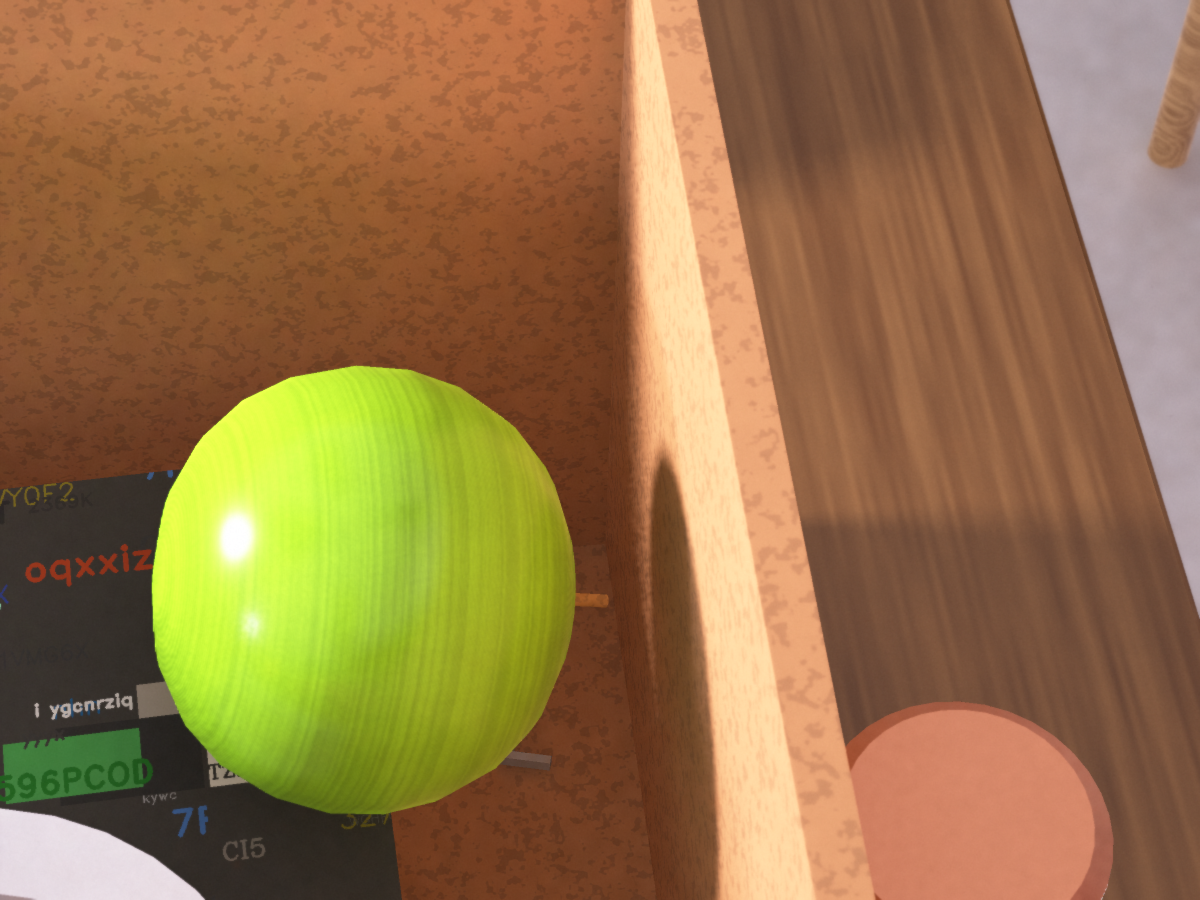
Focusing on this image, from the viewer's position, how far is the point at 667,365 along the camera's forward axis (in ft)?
1.561

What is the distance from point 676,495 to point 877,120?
0.282 m

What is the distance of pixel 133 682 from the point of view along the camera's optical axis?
1.693ft

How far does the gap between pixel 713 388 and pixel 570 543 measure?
0.075 meters

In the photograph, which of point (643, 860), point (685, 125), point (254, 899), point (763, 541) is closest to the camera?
point (763, 541)

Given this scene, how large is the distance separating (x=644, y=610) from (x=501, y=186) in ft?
0.322

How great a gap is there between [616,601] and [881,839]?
18.2 centimetres

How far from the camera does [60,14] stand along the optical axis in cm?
47.8

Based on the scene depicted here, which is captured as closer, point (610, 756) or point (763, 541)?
point (763, 541)

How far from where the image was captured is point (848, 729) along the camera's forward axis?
0.621 m

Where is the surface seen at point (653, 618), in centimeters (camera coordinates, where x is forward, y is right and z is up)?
(54.2, 1.1, -3.5)

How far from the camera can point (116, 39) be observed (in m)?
0.484

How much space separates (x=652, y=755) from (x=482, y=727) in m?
0.119

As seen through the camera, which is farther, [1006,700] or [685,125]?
[1006,700]

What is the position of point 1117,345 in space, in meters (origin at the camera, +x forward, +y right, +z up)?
(1.688, 0.338, 0.068)

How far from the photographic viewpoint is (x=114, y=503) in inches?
21.02

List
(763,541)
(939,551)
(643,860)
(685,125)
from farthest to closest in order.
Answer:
(939,551)
(643,860)
(685,125)
(763,541)

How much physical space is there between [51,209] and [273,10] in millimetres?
71

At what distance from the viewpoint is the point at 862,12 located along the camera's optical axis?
2.492 feet

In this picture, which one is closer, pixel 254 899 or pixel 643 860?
pixel 254 899

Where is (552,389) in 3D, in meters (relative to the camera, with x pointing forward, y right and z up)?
(0.591, -0.011, 0.014)

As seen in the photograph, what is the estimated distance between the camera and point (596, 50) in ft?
1.648

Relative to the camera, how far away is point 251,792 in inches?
19.96
